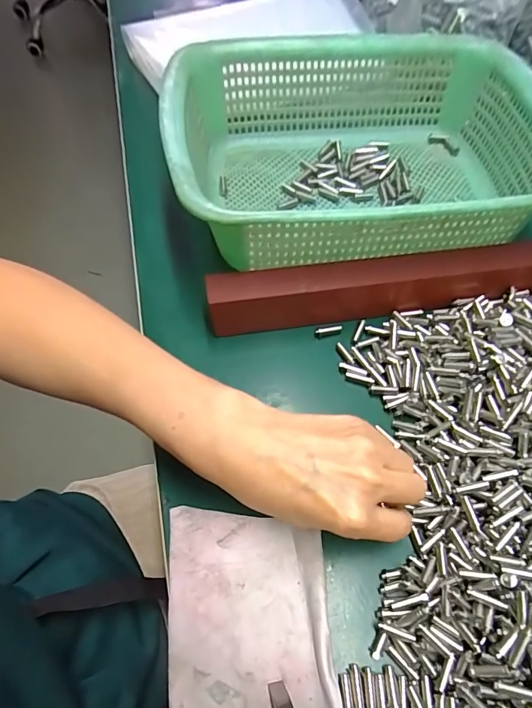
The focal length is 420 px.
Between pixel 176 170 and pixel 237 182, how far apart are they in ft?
0.400

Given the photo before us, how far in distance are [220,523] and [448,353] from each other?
0.657ft

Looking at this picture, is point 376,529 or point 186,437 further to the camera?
point 186,437

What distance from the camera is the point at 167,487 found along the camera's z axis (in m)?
0.257

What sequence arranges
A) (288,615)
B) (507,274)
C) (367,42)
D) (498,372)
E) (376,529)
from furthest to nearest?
(367,42), (507,274), (498,372), (288,615), (376,529)

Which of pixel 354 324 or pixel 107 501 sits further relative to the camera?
pixel 107 501

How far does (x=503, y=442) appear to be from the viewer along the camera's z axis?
252 millimetres

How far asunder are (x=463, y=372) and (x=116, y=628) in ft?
1.127

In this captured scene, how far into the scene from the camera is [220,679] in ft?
0.639

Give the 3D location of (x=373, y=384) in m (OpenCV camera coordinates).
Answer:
(0.079, 0.026, 0.300)

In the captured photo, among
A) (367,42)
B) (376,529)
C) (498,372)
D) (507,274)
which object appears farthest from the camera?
(367,42)

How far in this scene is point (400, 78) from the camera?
43.7 centimetres

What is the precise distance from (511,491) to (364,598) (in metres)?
0.107

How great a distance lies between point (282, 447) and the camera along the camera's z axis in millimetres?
206

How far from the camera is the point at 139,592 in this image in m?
0.326

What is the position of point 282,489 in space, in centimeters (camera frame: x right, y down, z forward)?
(0.9, 7.0, 20.0)

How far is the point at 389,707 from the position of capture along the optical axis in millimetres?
180

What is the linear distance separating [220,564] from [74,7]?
2668mm

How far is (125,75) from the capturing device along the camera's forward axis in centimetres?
54.2

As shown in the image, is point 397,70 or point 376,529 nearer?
point 376,529

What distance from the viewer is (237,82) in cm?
42.8

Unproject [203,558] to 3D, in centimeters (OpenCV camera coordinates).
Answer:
(-3.7, 12.4, 23.2)

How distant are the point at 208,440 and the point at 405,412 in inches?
5.74
